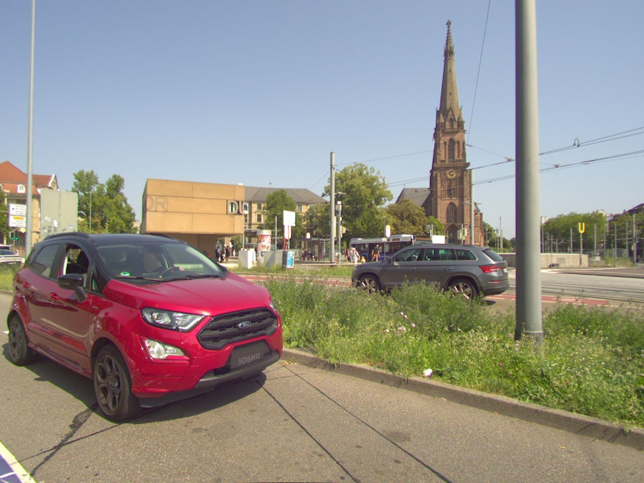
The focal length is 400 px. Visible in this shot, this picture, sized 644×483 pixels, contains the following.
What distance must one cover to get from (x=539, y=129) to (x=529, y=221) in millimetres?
1127

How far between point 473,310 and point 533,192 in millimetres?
2059

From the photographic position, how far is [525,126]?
5408 mm

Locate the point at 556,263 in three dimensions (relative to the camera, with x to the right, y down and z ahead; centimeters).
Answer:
(2266, 205, 4100)

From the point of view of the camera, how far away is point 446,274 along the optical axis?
37.6ft

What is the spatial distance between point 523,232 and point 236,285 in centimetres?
372

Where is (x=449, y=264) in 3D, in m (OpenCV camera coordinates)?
(3.52, 0.61, 11.51)

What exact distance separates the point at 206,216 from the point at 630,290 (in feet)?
103

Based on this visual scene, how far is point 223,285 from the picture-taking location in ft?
13.1

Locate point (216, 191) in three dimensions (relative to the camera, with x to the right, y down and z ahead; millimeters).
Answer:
(-10161, -4649, 37899)

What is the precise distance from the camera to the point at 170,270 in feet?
16.0

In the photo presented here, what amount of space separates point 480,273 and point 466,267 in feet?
1.35

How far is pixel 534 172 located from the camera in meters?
5.22

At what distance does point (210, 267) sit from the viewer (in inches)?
192

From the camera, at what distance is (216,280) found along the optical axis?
4225 millimetres

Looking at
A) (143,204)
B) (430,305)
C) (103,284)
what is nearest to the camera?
(103,284)

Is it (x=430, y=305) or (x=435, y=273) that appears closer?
(x=430, y=305)

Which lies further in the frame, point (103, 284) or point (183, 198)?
point (183, 198)

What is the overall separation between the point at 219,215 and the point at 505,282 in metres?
31.1

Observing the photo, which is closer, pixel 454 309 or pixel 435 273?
pixel 454 309

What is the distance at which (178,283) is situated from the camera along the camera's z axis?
378cm

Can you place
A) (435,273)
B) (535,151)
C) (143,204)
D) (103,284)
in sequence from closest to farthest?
(103,284) < (535,151) < (435,273) < (143,204)

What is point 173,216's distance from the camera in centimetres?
3602
